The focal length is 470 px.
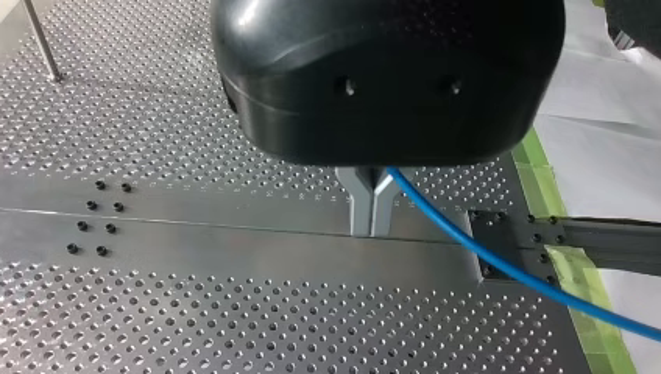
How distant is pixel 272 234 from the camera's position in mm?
546

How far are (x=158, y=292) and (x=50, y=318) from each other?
0.099 m

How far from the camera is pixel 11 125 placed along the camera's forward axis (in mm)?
609

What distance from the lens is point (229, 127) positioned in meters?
0.652

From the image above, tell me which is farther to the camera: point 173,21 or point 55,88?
point 173,21

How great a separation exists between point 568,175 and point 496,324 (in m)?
0.280

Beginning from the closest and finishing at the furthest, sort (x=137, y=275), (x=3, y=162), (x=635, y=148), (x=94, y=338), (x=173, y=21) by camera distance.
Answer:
(x=94, y=338)
(x=137, y=275)
(x=3, y=162)
(x=635, y=148)
(x=173, y=21)

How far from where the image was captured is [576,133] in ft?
2.389

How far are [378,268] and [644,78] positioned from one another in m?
0.693

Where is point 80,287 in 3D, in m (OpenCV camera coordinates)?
(-0.257, 0.086, 0.479)

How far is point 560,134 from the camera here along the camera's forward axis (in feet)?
2.361

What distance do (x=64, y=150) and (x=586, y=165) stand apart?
70.3 cm

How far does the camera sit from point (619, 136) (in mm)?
738

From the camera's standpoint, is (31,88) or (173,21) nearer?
(31,88)

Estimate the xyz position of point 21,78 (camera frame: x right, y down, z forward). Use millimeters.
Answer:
(-444, -174, 669)

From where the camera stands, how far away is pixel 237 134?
2.114ft

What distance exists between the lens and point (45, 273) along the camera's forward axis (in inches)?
19.08

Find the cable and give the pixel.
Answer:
(482, 253)
